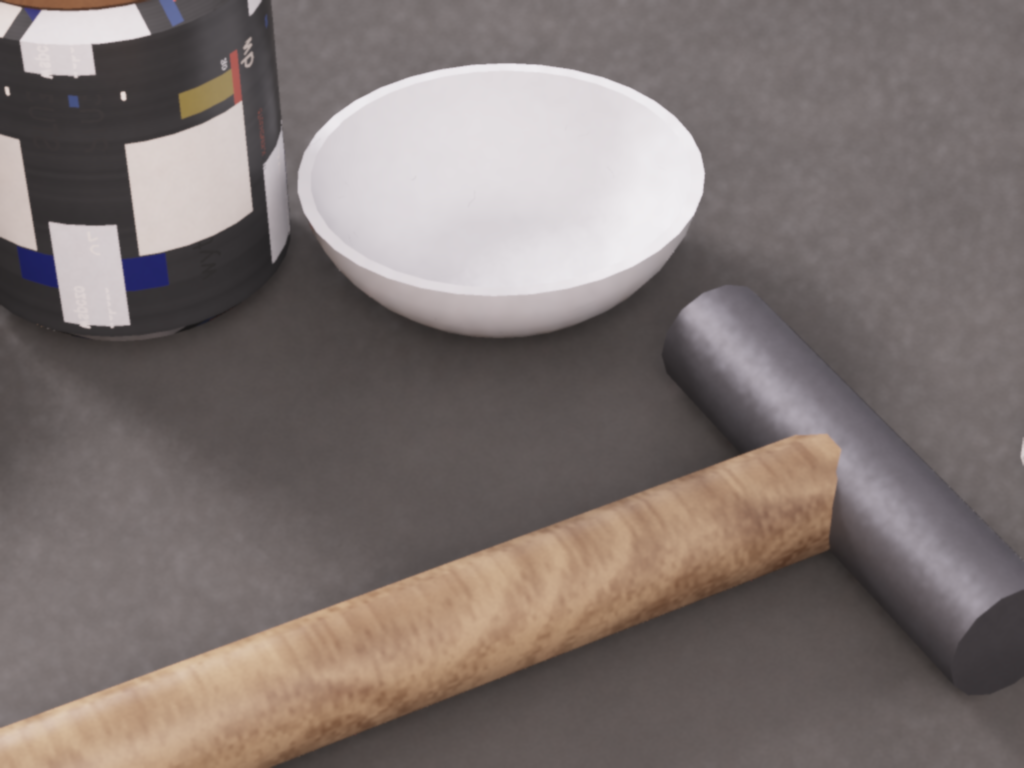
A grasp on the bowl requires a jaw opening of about 91 mm.
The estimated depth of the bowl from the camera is 639 mm.
